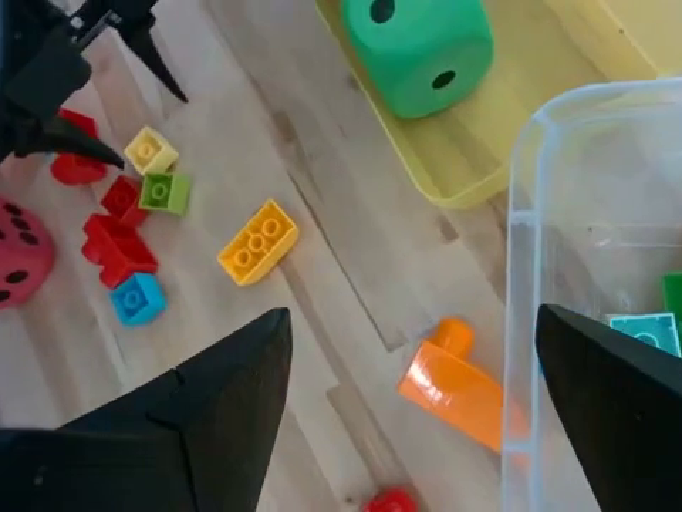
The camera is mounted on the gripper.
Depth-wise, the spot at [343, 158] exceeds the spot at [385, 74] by 3.3 inches.
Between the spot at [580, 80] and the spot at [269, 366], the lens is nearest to the spot at [269, 366].
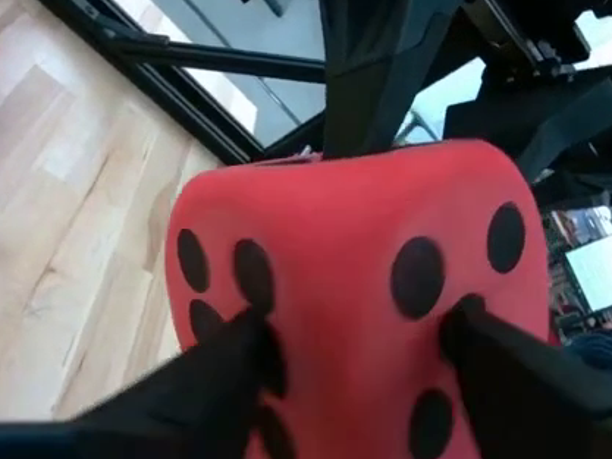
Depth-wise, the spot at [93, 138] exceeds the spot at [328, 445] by 15.2 inches.
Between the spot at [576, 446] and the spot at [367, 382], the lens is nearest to the spot at [576, 446].
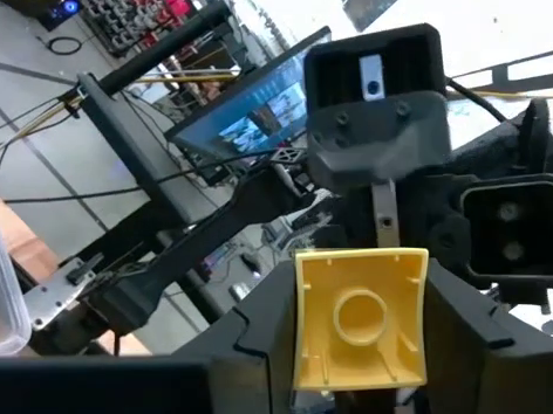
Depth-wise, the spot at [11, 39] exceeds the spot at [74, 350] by 107.0 inches.
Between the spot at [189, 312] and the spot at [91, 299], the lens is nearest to the spot at [91, 299].
